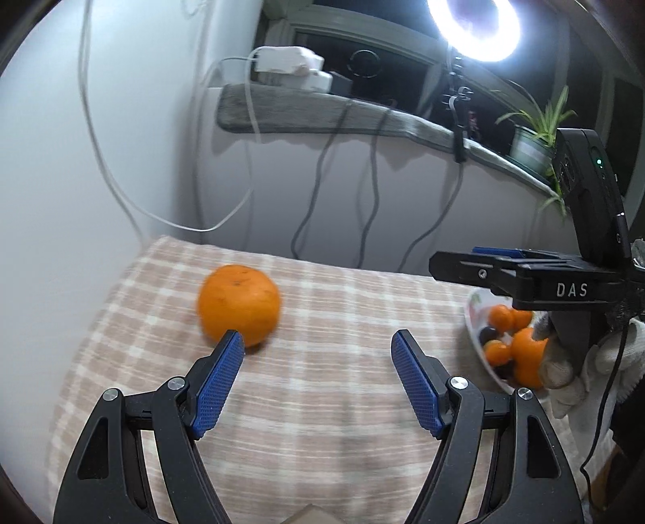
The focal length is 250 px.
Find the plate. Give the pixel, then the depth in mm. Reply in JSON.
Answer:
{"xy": [471, 318], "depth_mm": 238}

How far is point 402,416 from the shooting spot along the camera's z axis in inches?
6.89

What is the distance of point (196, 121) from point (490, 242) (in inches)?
26.68

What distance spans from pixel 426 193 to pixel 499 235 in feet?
0.826

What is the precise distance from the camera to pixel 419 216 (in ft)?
1.526

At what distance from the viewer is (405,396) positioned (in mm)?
190

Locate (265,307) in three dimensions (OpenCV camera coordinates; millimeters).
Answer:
(-40, 31, 187)

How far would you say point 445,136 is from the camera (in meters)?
0.351

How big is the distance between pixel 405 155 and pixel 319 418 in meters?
0.412

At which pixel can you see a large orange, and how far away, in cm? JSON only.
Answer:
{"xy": [238, 304], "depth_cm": 17.7}

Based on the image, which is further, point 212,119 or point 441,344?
point 212,119

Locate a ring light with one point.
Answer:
(475, 23)

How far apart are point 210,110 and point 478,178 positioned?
0.514 metres

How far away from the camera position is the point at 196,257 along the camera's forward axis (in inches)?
10.74

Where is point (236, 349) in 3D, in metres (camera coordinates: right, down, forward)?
(-0.038, 0.038, 0.107)

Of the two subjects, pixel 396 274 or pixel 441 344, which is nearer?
pixel 441 344

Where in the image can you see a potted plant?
(531, 141)

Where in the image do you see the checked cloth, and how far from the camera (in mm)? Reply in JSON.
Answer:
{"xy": [323, 403], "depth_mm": 177}

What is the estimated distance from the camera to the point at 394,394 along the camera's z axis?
0.191 meters

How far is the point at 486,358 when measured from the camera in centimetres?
20.0

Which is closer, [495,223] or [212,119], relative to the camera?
[212,119]

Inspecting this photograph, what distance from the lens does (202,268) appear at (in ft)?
0.862
